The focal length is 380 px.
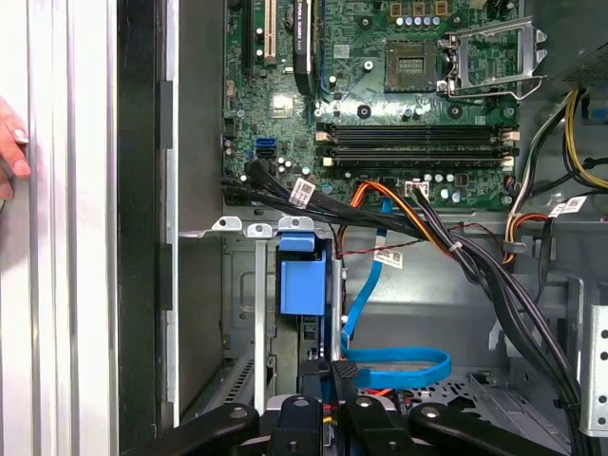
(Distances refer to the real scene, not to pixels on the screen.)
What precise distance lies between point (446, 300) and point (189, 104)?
26.4 cm

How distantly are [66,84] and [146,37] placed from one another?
0.251m

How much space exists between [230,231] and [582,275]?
8.32 inches

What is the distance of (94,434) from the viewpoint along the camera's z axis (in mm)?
365

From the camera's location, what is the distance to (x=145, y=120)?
17.1 centimetres

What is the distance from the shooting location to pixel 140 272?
17.3 cm

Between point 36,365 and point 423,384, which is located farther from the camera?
point 36,365

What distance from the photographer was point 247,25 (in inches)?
12.41

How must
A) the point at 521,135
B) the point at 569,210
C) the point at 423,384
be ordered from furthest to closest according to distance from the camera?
the point at 521,135, the point at 569,210, the point at 423,384

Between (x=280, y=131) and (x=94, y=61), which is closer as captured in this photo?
(x=280, y=131)

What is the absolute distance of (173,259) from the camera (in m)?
0.179

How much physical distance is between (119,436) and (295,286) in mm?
110

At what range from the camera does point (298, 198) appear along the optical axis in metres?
0.257

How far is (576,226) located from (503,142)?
0.339 feet

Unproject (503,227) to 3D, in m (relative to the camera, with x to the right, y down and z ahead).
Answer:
(0.172, -0.005, 0.318)

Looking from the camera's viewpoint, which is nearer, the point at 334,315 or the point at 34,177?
the point at 334,315

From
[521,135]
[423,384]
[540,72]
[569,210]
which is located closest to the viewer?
[423,384]

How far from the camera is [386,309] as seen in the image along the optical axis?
0.340 m

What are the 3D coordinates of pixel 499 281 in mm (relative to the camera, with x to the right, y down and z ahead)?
(126, 31, 239)

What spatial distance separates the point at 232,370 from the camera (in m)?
0.305

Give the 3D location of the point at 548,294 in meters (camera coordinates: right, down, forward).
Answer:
(0.205, 0.051, 0.311)

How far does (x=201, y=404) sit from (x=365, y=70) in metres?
0.287

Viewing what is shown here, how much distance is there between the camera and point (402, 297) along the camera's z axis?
0.339 metres
